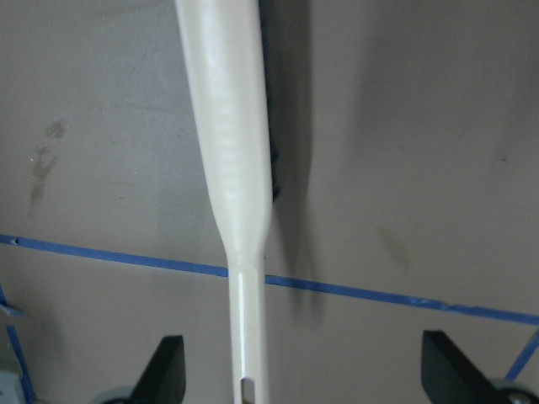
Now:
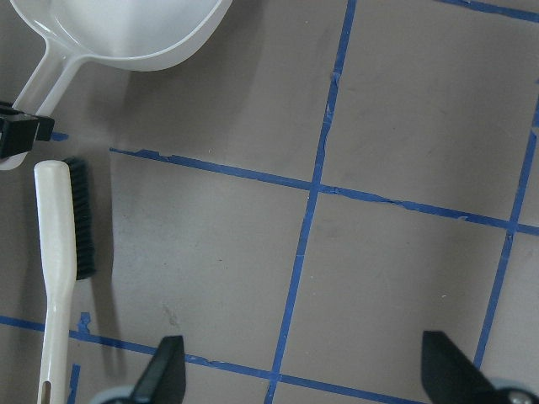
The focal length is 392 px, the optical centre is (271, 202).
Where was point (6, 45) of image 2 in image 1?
out of view
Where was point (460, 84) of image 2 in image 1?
out of view
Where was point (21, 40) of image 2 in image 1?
out of view
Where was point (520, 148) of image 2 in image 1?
out of view
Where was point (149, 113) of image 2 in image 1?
out of view
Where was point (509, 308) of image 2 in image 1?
out of view
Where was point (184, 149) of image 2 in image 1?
out of view
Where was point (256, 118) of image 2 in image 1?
out of view
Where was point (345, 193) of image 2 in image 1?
out of view
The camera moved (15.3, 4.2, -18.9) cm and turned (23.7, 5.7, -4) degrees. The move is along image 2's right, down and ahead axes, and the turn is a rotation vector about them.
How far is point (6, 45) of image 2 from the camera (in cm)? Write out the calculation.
In image 1: out of view, so can't triangulate
Estimated depth ≈ 46.5 cm
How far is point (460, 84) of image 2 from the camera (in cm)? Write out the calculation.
In image 1: out of view, so can't triangulate
Estimated depth ≈ 45.1 cm
